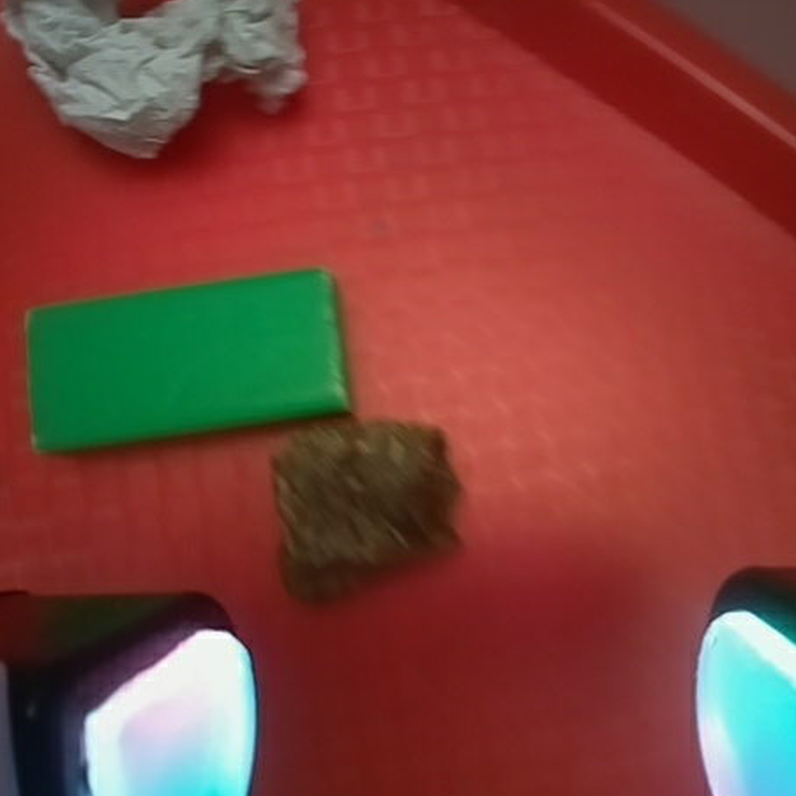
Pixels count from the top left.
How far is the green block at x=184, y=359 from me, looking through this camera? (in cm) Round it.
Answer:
Approximately 11 centimetres
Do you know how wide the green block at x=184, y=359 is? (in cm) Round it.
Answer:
Approximately 3 centimetres
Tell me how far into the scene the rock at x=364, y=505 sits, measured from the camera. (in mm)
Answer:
Approximately 100 millimetres
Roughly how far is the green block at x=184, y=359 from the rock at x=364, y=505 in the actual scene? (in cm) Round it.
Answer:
Approximately 5 centimetres
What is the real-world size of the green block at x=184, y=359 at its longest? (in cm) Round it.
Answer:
Approximately 6 centimetres
